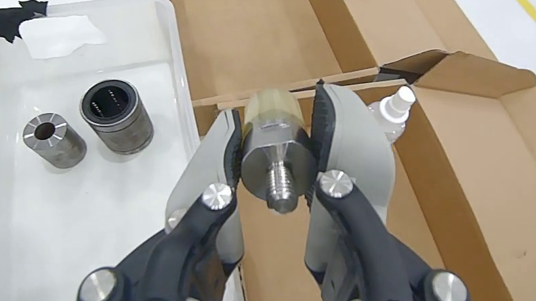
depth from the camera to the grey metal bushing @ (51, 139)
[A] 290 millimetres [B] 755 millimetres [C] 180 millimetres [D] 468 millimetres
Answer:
A
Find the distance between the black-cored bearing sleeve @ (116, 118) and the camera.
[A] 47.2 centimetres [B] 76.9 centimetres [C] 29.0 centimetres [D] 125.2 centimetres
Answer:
C
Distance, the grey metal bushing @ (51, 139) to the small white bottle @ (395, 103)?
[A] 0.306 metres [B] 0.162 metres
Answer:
A
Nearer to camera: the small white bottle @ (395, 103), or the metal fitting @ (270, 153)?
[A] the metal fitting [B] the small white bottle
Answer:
A
